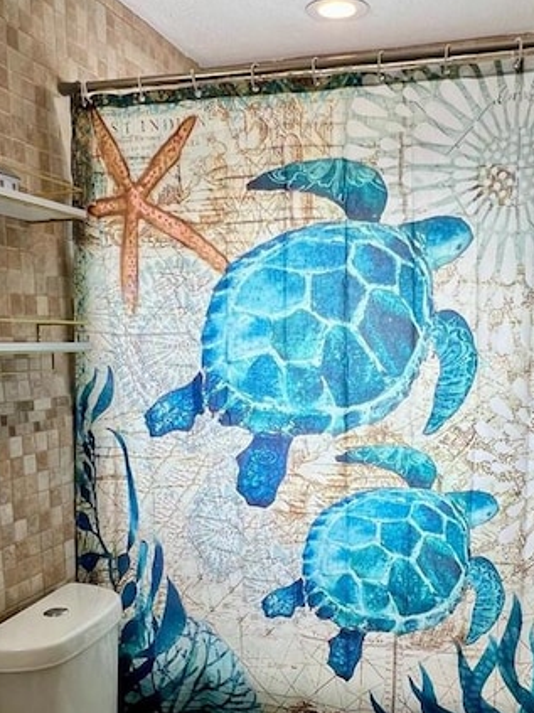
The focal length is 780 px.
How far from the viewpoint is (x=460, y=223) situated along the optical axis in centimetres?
183

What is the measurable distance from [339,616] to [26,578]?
0.79 metres

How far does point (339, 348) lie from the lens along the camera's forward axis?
1.90 metres

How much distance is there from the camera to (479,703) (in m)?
1.86

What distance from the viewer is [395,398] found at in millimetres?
1876

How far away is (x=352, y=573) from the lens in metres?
1.92

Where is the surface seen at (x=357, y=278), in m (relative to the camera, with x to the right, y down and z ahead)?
(0.22, -0.18, 1.89)

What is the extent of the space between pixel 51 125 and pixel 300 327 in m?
0.82

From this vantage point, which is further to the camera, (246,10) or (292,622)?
(246,10)

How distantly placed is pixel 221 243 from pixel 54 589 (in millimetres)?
989

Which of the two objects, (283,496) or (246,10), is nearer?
(283,496)

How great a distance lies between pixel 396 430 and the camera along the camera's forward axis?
1878 millimetres

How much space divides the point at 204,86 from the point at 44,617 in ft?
4.36

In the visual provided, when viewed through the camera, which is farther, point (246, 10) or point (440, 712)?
point (246, 10)

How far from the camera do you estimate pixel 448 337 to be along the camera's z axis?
1.84 m

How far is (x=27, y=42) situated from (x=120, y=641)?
1536 millimetres

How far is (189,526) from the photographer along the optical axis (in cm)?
204

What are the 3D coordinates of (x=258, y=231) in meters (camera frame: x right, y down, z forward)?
(-0.02, -0.30, 1.96)

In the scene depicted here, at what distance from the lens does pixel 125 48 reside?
2.43m

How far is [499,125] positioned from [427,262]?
33 cm

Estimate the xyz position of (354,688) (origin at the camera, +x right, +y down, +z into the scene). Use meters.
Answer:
(0.23, 0.88, 1.94)
